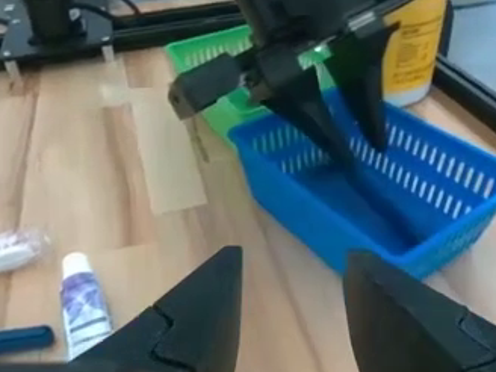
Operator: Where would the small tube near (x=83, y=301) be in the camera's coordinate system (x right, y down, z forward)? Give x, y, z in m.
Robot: (-0.093, 0.065, 0.266)
